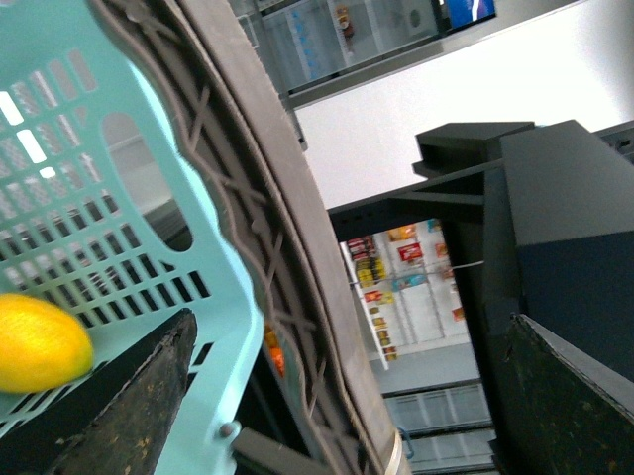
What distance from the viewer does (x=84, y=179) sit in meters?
0.281

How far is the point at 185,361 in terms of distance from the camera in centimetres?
9.5

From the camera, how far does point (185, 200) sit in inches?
11.02

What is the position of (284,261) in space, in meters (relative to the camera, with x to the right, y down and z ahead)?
(-0.007, 0.005, 0.088)

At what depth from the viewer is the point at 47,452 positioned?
2.21 inches

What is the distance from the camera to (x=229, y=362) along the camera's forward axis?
11.02 inches

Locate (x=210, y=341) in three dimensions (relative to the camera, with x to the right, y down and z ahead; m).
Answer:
(-0.083, 0.079, 0.310)

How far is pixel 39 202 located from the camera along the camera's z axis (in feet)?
0.958

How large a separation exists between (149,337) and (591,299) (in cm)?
29.8

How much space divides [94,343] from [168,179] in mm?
163

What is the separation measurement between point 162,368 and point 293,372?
3.1 cm

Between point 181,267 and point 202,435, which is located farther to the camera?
point 181,267

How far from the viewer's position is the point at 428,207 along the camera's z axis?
0.618m

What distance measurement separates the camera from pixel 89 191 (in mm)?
284

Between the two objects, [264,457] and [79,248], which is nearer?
[264,457]

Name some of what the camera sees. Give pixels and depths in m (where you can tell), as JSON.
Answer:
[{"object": "lemon", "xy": [35, 346], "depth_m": 0.263}, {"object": "teal basket", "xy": [150, 198]}]

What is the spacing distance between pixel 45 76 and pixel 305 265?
26.3cm

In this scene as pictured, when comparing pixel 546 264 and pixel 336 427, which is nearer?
pixel 336 427
